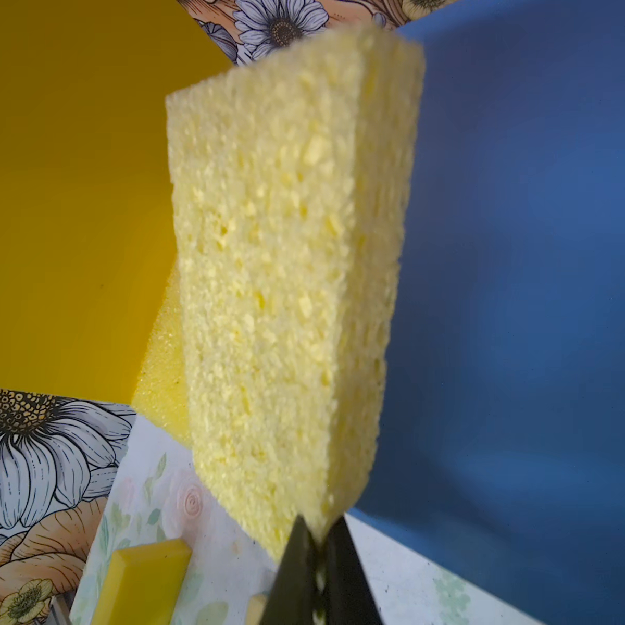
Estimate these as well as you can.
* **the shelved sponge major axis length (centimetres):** 12
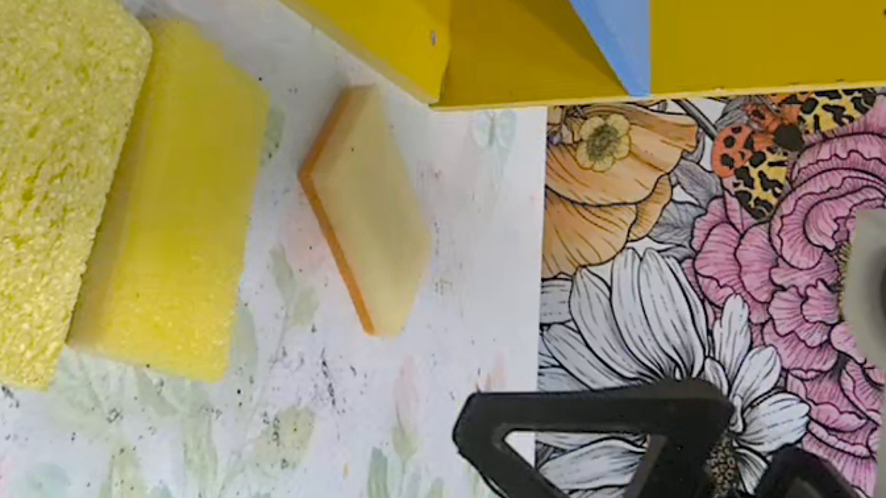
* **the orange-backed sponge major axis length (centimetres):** 12
